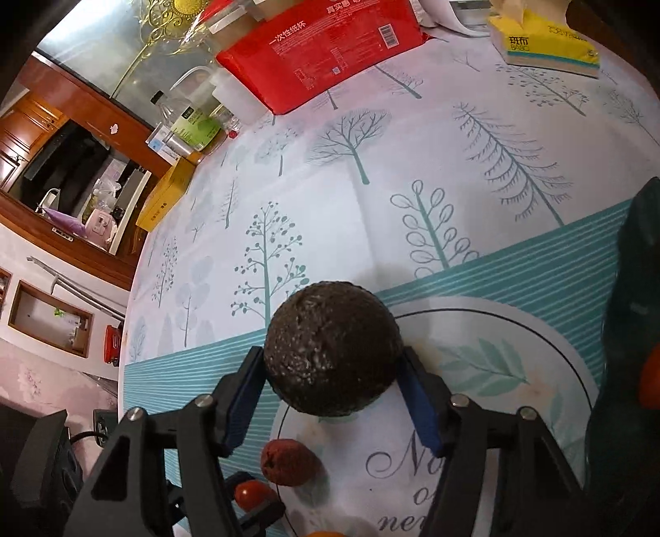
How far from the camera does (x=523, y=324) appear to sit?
0.312ft

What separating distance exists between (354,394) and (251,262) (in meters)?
0.161

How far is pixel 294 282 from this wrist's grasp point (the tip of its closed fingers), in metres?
0.068

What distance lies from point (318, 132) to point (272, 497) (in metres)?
0.332

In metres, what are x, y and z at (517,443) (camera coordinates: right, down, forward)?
(0.057, 0.048, 0.049)

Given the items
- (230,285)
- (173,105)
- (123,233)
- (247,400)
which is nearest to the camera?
(247,400)

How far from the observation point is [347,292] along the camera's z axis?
9.9 cm

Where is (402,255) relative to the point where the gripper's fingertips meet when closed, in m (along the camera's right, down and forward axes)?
(0.041, -0.053, 0.014)

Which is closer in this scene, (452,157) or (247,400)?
(247,400)

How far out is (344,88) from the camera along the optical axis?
266 mm

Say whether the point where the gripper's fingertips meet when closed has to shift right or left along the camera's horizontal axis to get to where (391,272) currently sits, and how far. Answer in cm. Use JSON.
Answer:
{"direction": "right", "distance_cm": 3.4}

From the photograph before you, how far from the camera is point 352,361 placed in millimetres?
86

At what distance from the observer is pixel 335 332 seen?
3.48 inches

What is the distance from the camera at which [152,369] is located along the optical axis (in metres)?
0.263

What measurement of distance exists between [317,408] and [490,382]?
0.080m

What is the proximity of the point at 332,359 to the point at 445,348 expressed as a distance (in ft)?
0.206

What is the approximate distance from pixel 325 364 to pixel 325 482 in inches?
3.62

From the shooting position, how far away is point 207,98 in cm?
35.6

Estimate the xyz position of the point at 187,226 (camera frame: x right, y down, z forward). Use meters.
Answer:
(-0.225, -0.090, 0.342)

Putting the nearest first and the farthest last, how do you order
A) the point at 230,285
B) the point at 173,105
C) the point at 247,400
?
the point at 247,400
the point at 230,285
the point at 173,105

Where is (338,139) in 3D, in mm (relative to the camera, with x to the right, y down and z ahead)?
(7, -143, 220)

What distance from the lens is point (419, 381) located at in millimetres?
84

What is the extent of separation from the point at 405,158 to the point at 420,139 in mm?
25

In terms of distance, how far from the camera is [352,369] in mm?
86

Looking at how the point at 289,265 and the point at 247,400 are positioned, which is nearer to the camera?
the point at 247,400

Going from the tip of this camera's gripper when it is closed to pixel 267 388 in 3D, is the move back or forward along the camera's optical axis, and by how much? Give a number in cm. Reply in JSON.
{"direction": "forward", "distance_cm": 2.9}

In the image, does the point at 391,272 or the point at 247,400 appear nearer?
the point at 247,400
